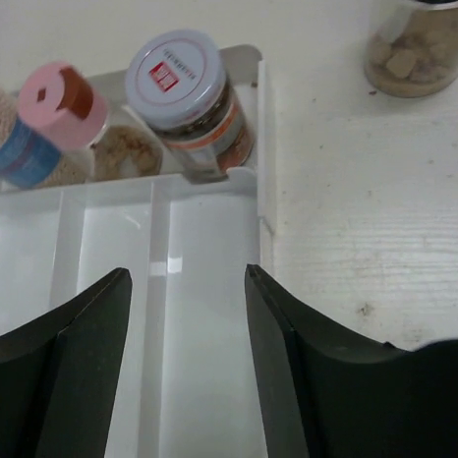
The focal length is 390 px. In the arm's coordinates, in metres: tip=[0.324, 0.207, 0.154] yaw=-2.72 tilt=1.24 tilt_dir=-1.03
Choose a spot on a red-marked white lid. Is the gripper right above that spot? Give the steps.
Red-marked white lid: at (175, 80)
Where the gripper would land: (259, 314)
Gap right in the image ≈ -0.019 m
Gap up in the image ≈ 0.122 m
Image right, in the arm's axes = (cos(yaw), sin(yaw)) = (cos(-2.72), sin(-2.72)) = (-0.912, -0.409)
Image up, in the arm's axes = (-sin(yaw), cos(yaw)) = (0.409, -0.912)
Move = gap right × image right + gap up × image up = -0.019 × (-0.912, -0.409) + 0.122 × (0.409, -0.912) = (0.067, -0.103) m
Goal = tip + move = (0.324, 0.207) + (0.067, -0.103) = (0.391, 0.104) m
Length of the move = √(0.067² + (-0.103)²) = 0.123 m
Lined up (within 0.02 m)? 0.123 ≥ 0.02, so no
